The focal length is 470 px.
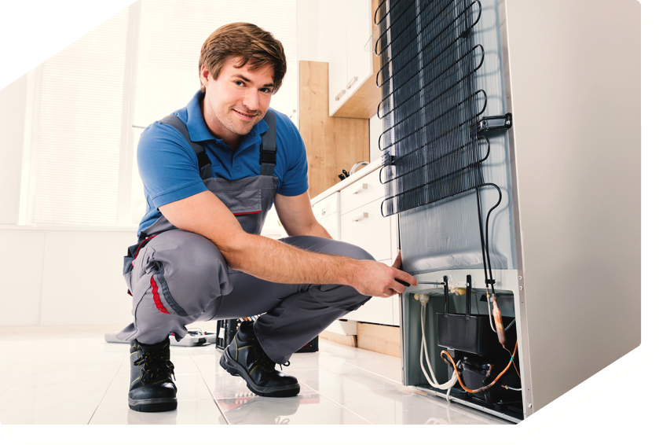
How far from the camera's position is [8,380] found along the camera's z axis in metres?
1.57

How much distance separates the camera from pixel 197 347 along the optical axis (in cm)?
264

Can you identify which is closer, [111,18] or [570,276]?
[570,276]

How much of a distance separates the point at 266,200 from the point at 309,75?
2.35m

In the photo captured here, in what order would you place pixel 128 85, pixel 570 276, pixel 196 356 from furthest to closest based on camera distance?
pixel 128 85 > pixel 196 356 > pixel 570 276

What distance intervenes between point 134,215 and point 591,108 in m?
3.99

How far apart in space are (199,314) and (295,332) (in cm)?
30

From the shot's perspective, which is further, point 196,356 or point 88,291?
point 88,291

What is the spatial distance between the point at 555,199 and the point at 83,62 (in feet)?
14.9

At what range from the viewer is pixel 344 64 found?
3168mm

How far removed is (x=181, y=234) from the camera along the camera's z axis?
1.15 m

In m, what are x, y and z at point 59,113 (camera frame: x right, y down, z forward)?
(-2.40, -0.97, 4.21)

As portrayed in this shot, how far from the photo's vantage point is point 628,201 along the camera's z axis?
1.16 meters

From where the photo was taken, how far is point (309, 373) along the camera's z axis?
1707mm

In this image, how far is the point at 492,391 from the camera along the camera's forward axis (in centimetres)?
113

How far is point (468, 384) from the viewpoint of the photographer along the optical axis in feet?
3.91

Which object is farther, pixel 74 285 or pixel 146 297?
pixel 74 285

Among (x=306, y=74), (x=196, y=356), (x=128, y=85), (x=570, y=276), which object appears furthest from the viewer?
(x=128, y=85)

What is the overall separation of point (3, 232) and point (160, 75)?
6.23 feet

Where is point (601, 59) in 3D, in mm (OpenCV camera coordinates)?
(652, -391, 1136)

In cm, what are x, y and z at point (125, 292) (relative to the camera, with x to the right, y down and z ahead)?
(-174, 60, 404)

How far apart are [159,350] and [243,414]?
0.32m

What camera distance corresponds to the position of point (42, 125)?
13.7ft
